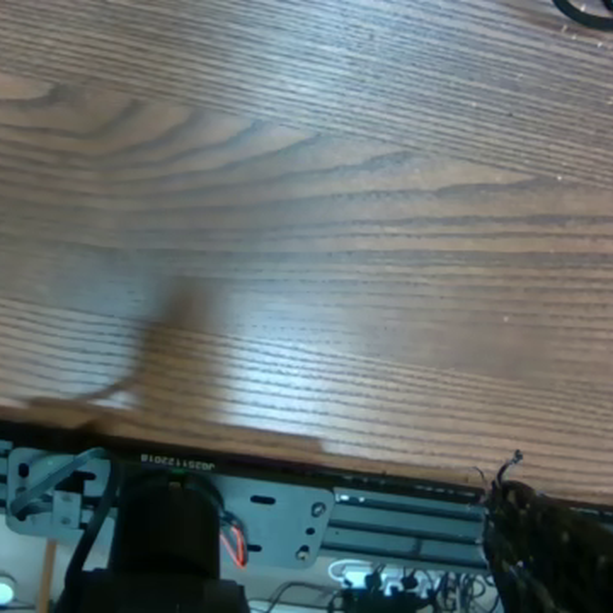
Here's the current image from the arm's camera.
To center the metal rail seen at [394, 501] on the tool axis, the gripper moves 0.110 m right and 0.199 m down.
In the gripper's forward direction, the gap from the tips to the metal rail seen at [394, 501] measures 0.196 m.
